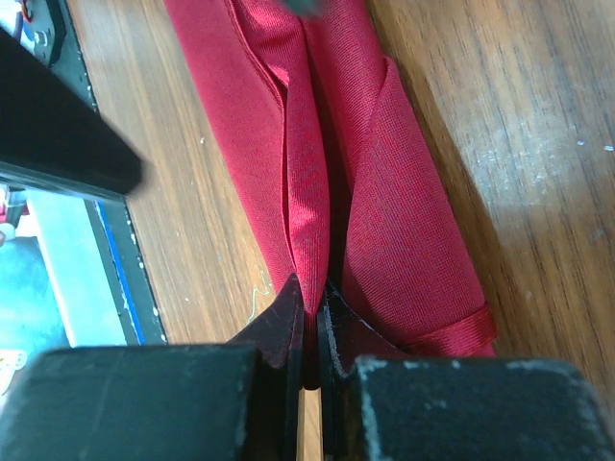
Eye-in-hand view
the red napkin at pixel (x=314, y=125) forward distance from tips along the gripper's pointing direction: 21 mm
